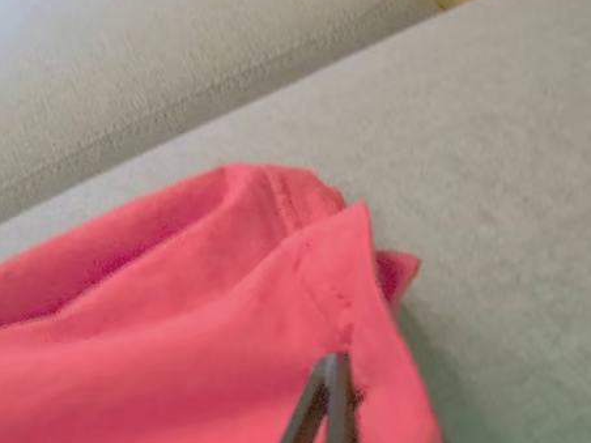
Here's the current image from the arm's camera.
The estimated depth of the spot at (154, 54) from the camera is 49 centimeters.
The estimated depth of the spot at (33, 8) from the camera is 68 centimeters.
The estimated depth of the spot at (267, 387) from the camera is 13 centimeters.
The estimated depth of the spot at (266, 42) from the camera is 47 centimeters.
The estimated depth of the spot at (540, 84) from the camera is 23 centimeters.
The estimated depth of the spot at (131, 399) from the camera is 14 centimeters.
